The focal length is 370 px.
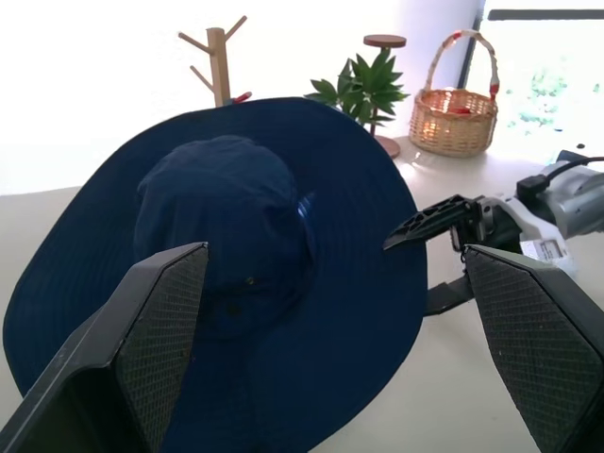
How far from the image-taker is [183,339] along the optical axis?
0.285ft

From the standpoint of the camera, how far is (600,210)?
29.3 cm

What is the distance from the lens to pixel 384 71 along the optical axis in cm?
67.5

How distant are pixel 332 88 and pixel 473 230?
19.61 inches

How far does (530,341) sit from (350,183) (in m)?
0.177

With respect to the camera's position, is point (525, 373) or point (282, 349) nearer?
point (525, 373)

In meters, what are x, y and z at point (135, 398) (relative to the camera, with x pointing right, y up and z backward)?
(-0.028, -0.029, -0.062)

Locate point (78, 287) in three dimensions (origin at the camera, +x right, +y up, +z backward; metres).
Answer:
(-0.123, -0.033, -0.202)

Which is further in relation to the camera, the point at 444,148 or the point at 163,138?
the point at 444,148

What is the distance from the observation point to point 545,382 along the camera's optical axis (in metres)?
0.071

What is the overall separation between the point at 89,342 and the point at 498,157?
90.5 cm

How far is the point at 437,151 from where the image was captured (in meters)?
0.824

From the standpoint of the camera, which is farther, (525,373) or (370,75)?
(370,75)

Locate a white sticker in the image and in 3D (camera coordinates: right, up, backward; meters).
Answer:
(539,249), at (0.172, -0.016, -0.267)

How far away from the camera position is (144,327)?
0.066 m

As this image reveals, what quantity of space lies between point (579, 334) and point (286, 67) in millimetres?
855

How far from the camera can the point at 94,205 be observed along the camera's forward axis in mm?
221

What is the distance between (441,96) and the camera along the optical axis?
0.878 m
